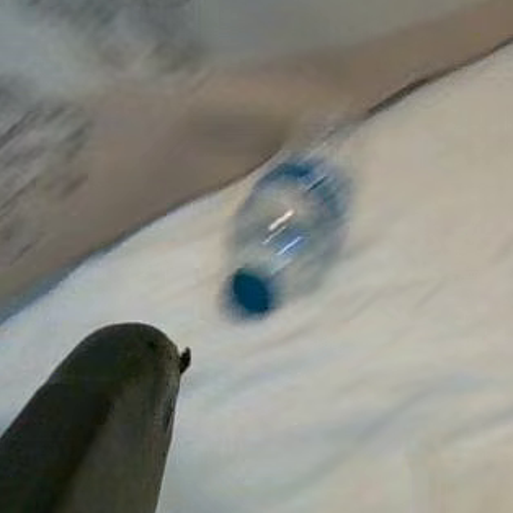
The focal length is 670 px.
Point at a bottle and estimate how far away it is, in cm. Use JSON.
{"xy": [286, 234], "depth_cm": 41.7}
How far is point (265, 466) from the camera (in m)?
0.324
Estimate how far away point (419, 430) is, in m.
0.332
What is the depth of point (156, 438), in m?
0.091
